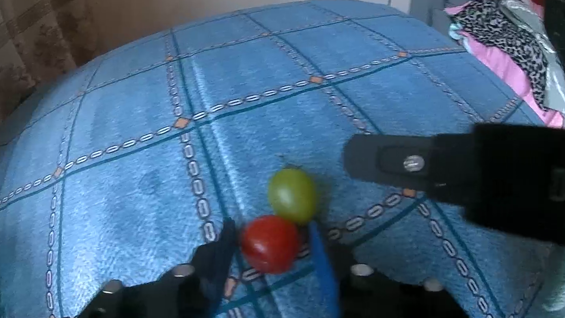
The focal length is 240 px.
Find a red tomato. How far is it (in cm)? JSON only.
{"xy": [269, 241], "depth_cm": 10.6}
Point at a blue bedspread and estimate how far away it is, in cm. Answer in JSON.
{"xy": [123, 166], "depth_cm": 15.7}
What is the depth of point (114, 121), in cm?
18.8
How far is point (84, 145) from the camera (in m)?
0.170
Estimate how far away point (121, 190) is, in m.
0.145
